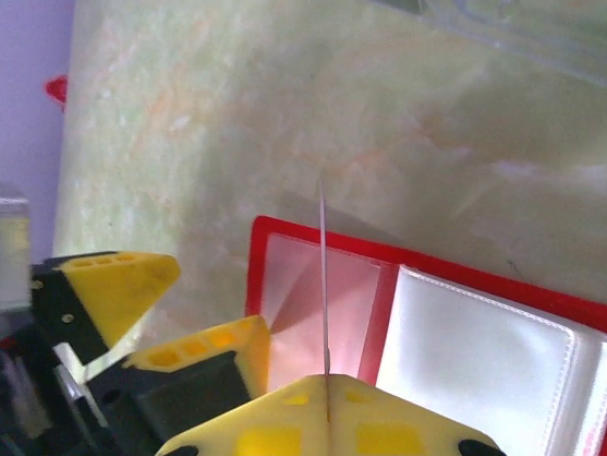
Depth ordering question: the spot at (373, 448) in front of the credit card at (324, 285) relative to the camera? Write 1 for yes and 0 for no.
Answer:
1
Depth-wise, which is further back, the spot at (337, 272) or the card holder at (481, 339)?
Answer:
The more distant is the spot at (337, 272).
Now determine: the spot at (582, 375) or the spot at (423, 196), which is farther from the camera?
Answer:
The spot at (423, 196) sits farther back.
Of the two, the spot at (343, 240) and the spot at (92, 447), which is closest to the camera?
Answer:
The spot at (92, 447) is closer.
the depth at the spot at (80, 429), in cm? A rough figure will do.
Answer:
16 centimetres.
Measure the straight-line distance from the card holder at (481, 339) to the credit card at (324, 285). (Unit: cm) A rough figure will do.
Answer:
That's roughly 7 centimetres.
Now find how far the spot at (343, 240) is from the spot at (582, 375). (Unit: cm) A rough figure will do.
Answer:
roughly 10 centimetres
